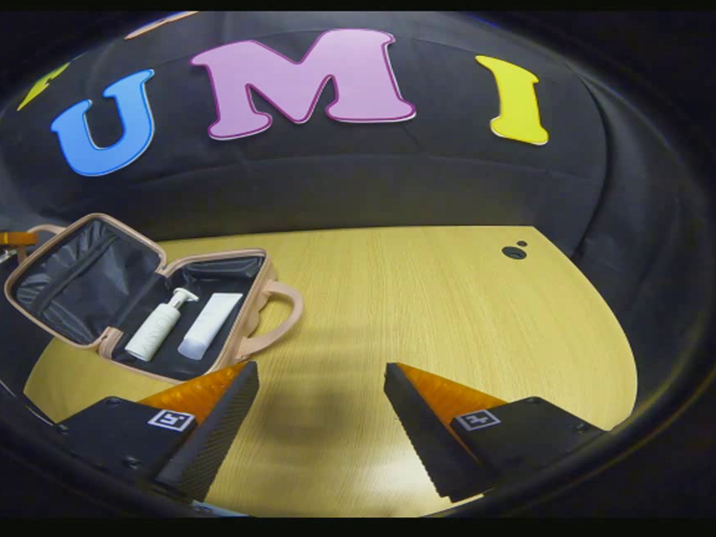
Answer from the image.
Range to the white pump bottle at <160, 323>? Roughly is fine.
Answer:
29 centimetres.
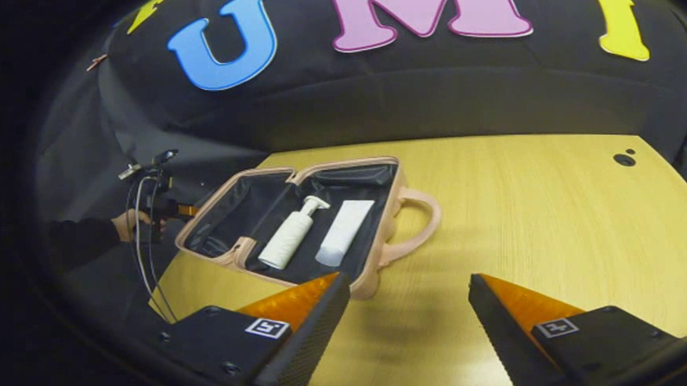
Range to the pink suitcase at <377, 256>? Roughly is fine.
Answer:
29 centimetres.
